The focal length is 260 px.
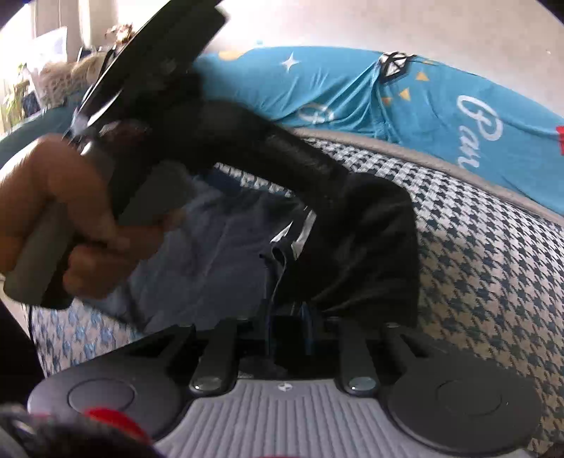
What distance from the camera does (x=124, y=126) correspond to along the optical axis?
0.087 meters

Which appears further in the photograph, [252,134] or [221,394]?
[252,134]

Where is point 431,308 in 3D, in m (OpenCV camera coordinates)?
(0.124, 0.052, 0.194)

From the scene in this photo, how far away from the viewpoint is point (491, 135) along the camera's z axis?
287 mm

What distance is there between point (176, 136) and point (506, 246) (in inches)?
13.03

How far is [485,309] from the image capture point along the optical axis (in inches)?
7.11

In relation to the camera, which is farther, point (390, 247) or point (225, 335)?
point (390, 247)

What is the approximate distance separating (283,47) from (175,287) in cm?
52.0

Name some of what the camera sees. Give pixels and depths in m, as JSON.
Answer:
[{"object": "black shorts", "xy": [356, 247], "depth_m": 0.205}]

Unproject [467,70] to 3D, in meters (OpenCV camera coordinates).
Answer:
(0.336, -0.322, 0.315)

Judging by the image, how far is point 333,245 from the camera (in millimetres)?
212

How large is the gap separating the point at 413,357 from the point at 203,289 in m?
0.182

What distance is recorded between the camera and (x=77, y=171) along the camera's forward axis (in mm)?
85

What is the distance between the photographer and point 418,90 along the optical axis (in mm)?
331

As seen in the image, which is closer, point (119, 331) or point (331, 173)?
point (331, 173)

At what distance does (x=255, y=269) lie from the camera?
0.745ft

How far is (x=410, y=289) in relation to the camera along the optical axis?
18.0cm

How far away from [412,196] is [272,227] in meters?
0.179
